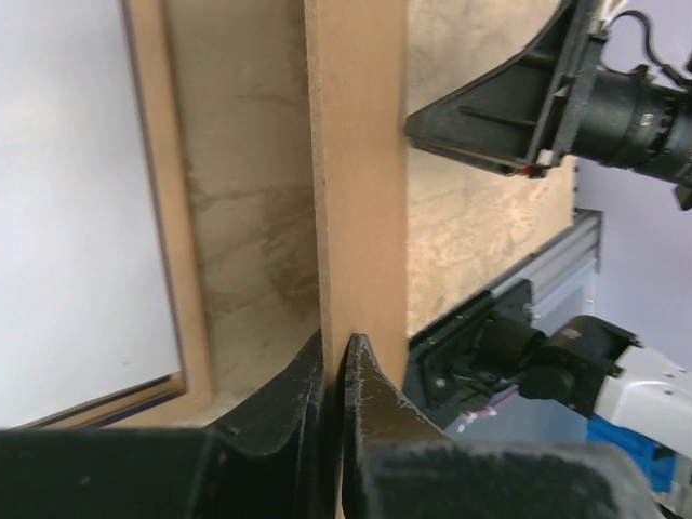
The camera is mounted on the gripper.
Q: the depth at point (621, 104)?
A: Approximately 27.2 centimeters.
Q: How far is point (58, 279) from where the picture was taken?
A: Maybe 24.3 centimeters.
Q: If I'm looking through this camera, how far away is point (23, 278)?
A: The camera is 23.3 centimeters from point (23, 278).
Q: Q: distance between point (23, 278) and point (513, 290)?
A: About 46.5 centimeters, straight-line.
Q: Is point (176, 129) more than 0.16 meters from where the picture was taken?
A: Yes
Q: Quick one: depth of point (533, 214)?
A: 53.8 centimeters from the camera.
